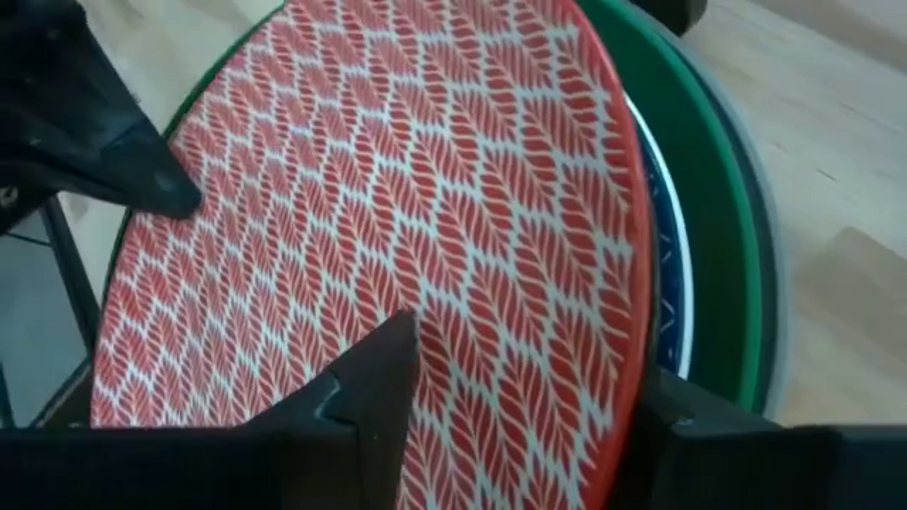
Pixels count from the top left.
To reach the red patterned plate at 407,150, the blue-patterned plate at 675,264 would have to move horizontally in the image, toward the left.
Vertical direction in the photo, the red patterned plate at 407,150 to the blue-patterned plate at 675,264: down.
